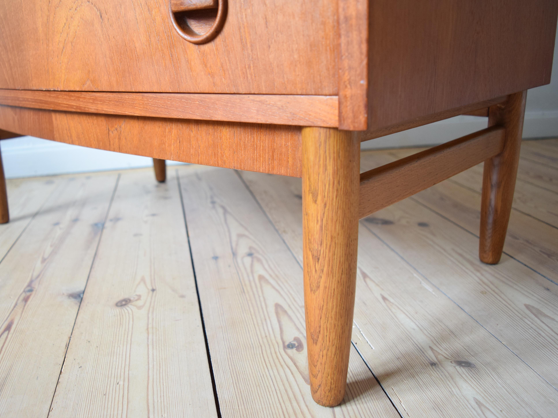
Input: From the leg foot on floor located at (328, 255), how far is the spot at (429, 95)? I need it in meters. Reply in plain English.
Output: They're about 0.162 m apart.
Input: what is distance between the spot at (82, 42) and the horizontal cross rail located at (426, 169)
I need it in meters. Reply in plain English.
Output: Just about 0.382 m.
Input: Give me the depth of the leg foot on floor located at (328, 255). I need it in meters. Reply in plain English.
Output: It's roughly 0.478 m from the lens.
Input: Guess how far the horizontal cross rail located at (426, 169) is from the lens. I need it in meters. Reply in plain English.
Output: Approximately 0.586 m.
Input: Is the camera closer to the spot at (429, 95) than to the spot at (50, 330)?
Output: Yes.
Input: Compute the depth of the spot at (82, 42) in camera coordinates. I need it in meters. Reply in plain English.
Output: Estimated at 0.599 m.
